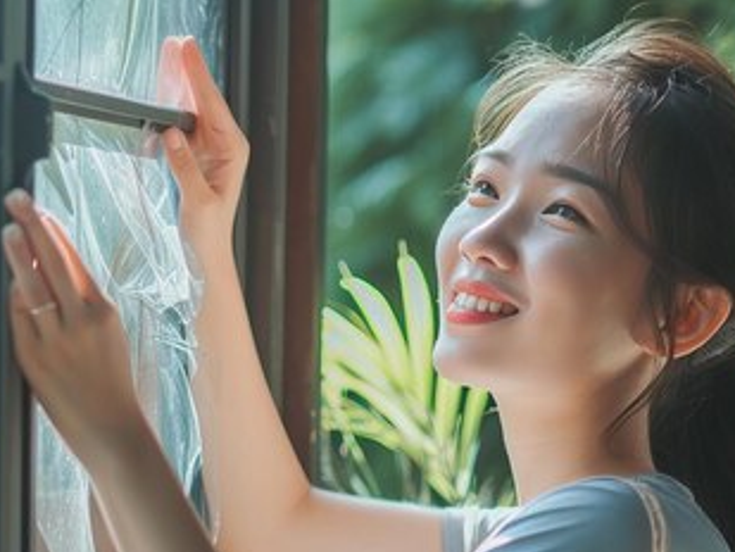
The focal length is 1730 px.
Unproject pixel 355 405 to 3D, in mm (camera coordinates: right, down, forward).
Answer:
(-14, 151, 2024)

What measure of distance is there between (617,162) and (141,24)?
45cm

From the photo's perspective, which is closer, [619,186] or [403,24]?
[619,186]

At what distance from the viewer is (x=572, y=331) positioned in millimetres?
1477

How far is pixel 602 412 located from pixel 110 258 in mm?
453

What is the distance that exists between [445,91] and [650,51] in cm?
233

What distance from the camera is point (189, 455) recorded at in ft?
5.45

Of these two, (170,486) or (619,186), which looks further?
(619,186)

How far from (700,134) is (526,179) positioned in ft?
0.50

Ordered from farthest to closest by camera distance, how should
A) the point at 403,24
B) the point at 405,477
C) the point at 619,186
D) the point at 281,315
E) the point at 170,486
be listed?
1. the point at 403,24
2. the point at 405,477
3. the point at 281,315
4. the point at 619,186
5. the point at 170,486

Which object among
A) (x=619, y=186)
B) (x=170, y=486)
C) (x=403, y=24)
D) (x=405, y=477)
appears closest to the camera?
(x=170, y=486)

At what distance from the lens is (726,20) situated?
3.55m

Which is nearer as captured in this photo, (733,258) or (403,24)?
(733,258)

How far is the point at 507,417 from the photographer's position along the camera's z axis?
156 cm

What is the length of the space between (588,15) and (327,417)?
202cm

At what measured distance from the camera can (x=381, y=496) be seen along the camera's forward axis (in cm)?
217

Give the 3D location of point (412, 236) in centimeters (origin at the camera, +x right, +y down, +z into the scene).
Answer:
(10, -9, 384)

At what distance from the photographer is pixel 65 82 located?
145 centimetres

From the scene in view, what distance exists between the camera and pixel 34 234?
4.20ft

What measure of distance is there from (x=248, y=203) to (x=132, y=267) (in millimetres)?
263

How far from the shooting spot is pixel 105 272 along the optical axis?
1503 mm

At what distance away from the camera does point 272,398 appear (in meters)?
1.75

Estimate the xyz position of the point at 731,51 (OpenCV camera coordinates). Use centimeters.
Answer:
(71, -44, 346)
